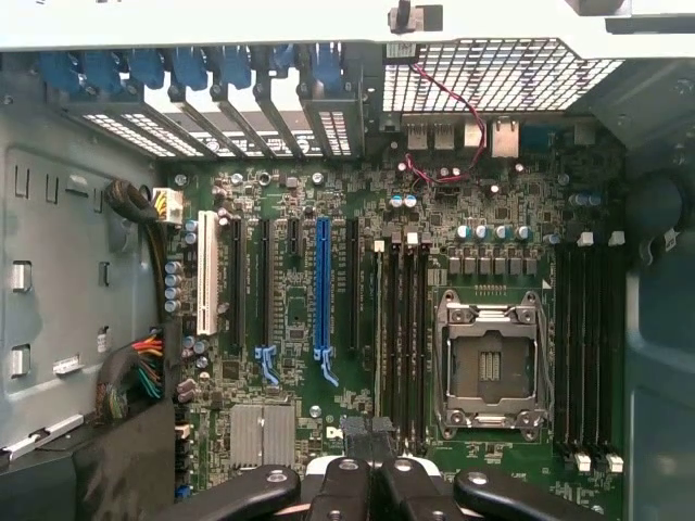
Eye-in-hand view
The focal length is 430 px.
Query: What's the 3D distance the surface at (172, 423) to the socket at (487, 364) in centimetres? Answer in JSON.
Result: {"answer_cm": 21.7}
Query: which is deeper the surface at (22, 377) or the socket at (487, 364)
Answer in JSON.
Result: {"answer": "socket at (487, 364)"}
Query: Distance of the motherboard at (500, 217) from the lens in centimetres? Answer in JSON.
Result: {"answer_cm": 29.8}
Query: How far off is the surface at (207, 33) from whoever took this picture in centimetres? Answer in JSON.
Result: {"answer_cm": 15.7}
